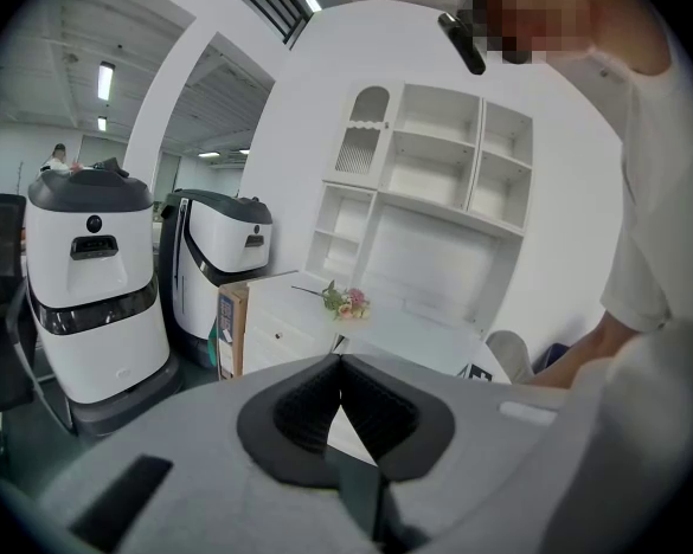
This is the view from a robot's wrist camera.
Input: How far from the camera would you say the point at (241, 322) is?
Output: 68.3 cm
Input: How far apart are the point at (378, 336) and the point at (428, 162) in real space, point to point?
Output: 97.8 cm
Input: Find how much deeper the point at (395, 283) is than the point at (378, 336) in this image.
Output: 50.3 cm
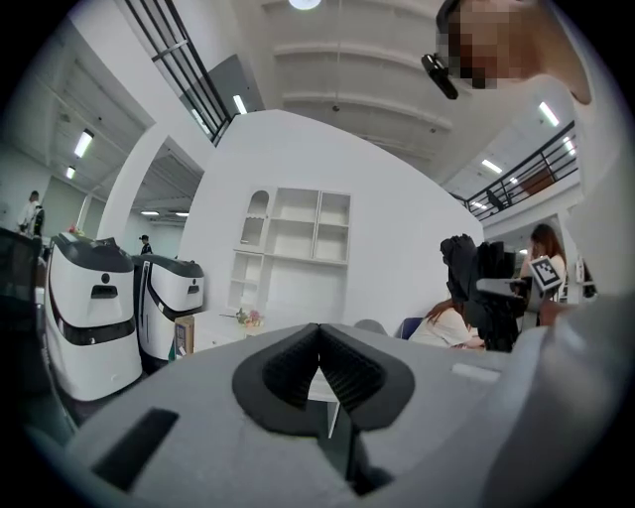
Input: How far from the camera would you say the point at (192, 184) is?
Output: 242.6 cm
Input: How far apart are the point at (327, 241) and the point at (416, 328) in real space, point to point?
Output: 127.4 cm
